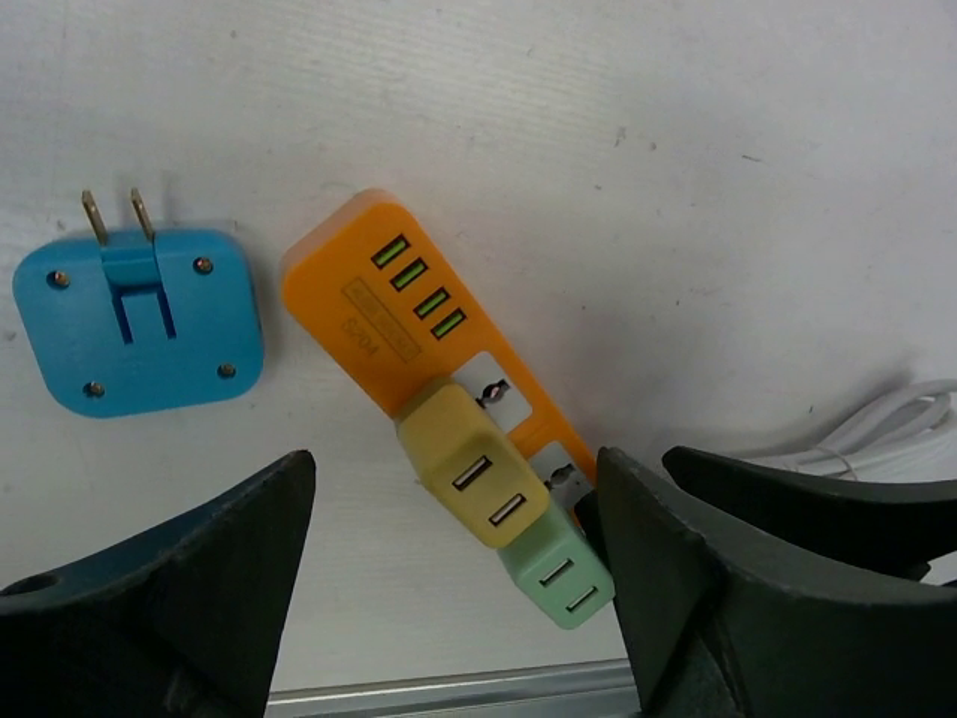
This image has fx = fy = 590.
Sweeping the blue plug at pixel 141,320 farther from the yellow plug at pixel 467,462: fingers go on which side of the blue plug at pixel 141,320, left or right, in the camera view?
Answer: right
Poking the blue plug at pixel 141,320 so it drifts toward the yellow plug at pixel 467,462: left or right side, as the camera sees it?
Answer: left
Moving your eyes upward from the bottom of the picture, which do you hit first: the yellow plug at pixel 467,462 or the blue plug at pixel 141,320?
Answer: the yellow plug
